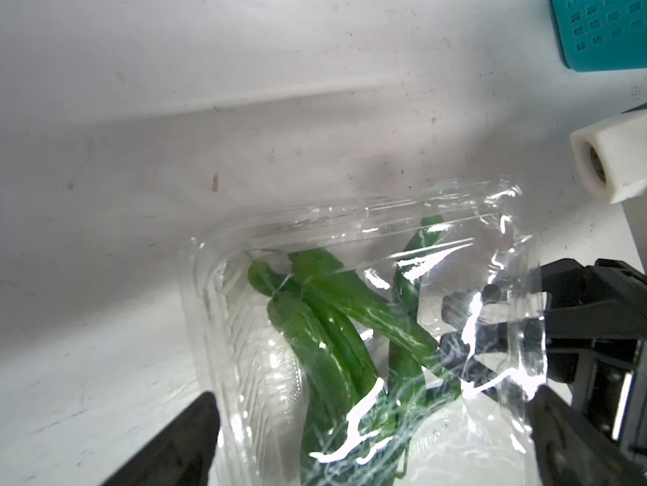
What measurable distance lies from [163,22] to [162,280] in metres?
0.101

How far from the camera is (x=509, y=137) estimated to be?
0.220 meters

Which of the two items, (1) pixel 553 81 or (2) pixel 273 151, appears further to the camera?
(1) pixel 553 81

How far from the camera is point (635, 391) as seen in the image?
10.5 cm

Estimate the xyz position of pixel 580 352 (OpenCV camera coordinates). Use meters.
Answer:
(0.107, 0.043, 0.121)

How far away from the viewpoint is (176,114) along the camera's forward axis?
0.144 m

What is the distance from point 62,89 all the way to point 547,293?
23.8 centimetres

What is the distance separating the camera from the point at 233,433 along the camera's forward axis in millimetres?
169

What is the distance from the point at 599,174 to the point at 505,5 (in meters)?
0.167

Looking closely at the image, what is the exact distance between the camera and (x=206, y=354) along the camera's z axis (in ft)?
0.529

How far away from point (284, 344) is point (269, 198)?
6.9 cm

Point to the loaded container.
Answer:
(230,340)

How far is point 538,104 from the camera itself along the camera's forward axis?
0.230m

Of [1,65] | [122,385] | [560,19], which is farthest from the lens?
[560,19]

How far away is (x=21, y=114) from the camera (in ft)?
0.422

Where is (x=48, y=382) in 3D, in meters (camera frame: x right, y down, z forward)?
(-0.102, 0.049, 0.141)

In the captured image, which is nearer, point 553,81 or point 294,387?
point 294,387

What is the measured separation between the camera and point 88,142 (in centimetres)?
13.6
